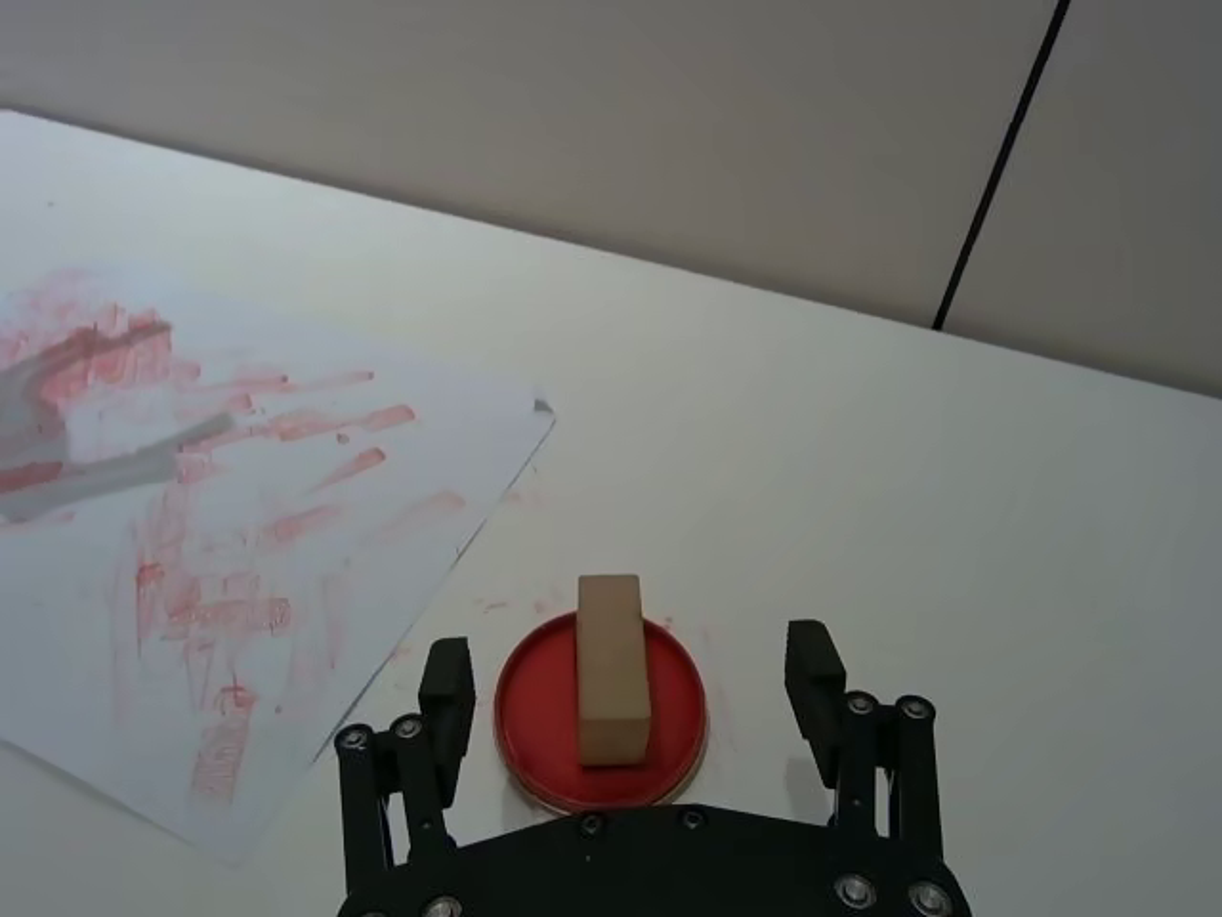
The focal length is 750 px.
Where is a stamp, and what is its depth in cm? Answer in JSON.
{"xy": [613, 667], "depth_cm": 21.6}
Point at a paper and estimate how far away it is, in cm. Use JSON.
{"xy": [230, 478], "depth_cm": 30.6}
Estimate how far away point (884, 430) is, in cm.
34.2
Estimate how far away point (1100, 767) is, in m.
0.242
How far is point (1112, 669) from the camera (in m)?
0.267
